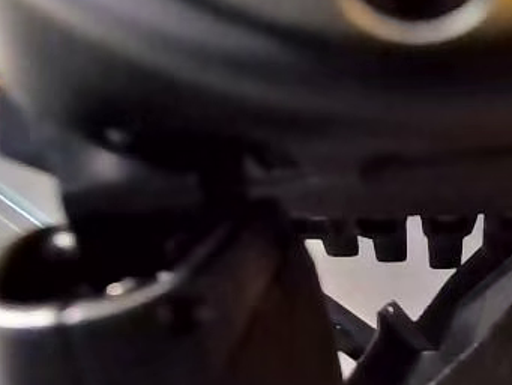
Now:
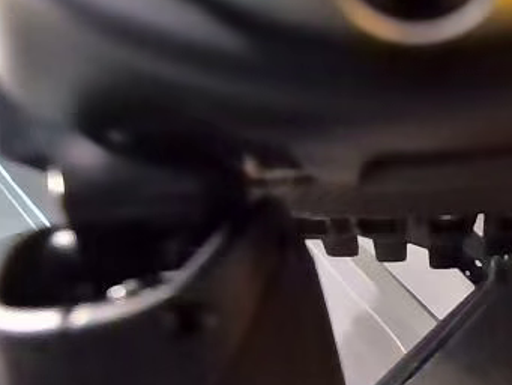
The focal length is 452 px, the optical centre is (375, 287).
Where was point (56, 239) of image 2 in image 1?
on the gripper
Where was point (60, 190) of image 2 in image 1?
on the gripper
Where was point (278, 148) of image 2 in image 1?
on the gripper
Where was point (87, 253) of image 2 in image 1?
on the gripper
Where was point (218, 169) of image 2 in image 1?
on the gripper
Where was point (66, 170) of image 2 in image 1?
on the gripper
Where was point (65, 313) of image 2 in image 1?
on the gripper
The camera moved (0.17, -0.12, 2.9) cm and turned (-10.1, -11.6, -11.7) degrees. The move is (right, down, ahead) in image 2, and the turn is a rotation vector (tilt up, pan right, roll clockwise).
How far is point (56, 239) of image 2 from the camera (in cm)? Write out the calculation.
Match in image 1: it moves with the camera, so can't triangulate
Depth ~ 5.8 cm
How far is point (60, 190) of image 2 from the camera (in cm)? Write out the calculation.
Match in image 1: it moves with the camera, so can't triangulate
Depth ~ 5.8 cm
